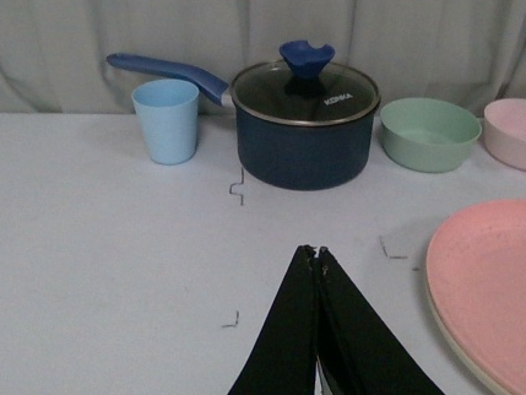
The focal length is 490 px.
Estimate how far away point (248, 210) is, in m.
0.519
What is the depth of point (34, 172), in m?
0.578
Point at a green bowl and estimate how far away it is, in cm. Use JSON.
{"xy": [443, 124], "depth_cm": 62.8}
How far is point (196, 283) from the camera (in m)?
0.431
